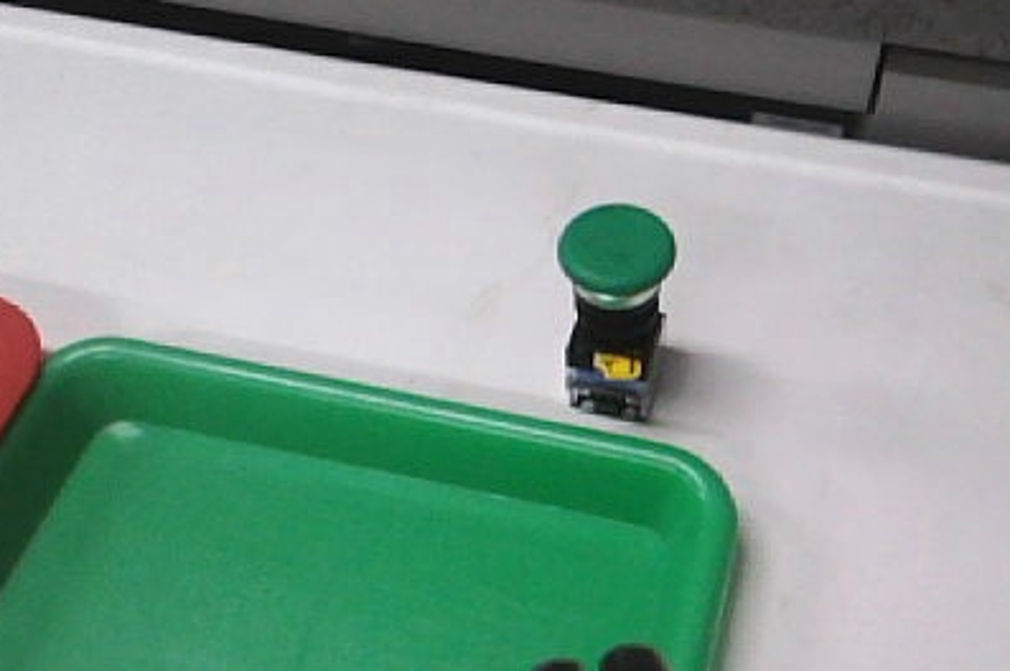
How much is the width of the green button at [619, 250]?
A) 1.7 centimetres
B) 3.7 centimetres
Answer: B
